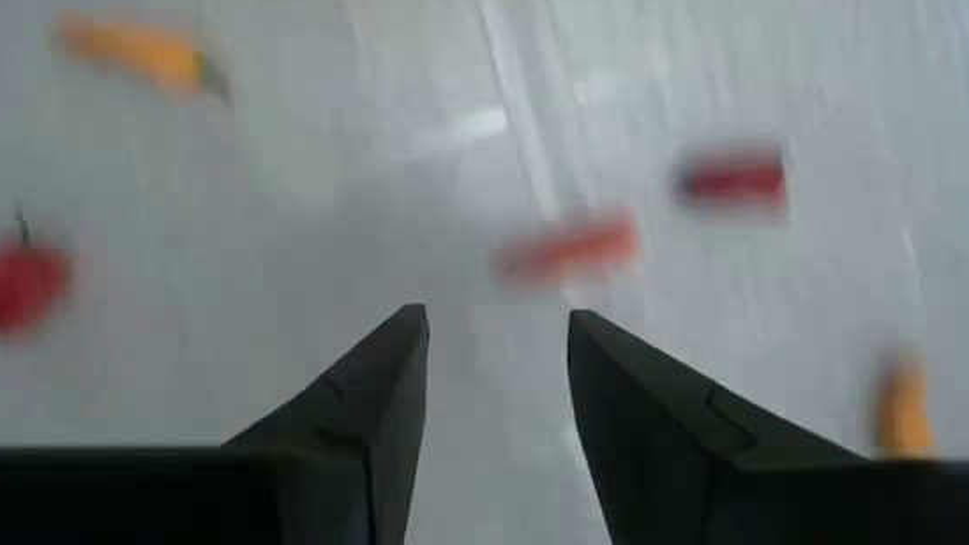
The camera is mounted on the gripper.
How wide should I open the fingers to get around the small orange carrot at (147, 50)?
18 mm

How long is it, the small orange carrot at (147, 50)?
65 mm

